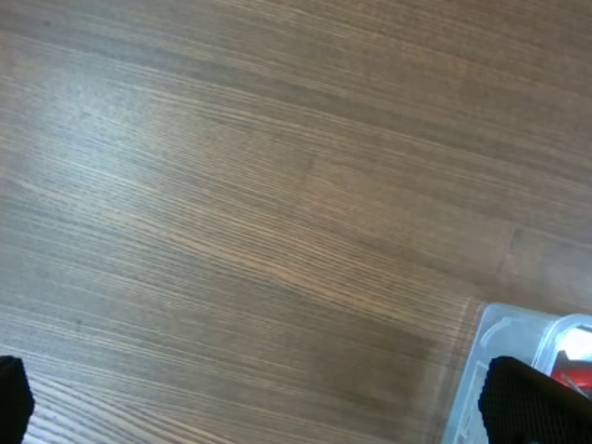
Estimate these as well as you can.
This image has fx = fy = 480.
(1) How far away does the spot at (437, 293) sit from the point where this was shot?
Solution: 0.371 m
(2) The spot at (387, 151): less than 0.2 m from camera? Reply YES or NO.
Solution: NO
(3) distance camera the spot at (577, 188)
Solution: 0.381 m
